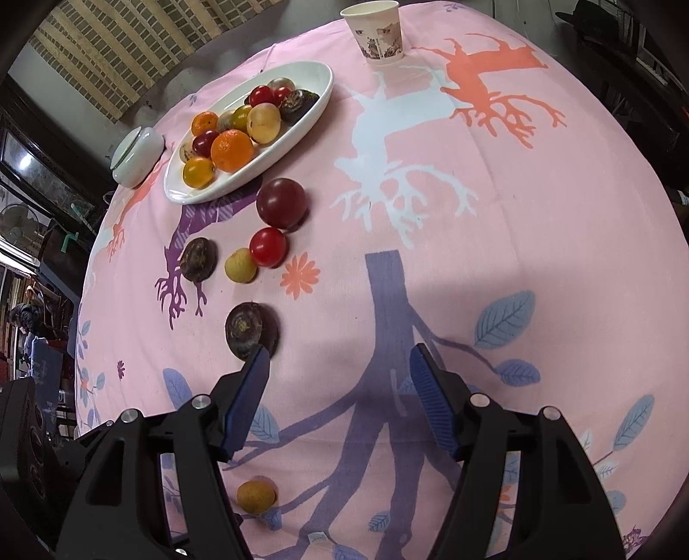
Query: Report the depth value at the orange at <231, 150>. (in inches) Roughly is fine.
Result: 9
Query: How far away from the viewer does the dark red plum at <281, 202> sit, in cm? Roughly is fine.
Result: 19
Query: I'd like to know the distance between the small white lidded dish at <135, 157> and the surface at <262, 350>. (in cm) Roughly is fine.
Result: 53
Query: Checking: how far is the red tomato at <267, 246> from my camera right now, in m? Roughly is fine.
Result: 0.19
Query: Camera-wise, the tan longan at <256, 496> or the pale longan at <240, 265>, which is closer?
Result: tan longan
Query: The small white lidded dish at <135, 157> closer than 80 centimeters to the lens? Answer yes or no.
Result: yes
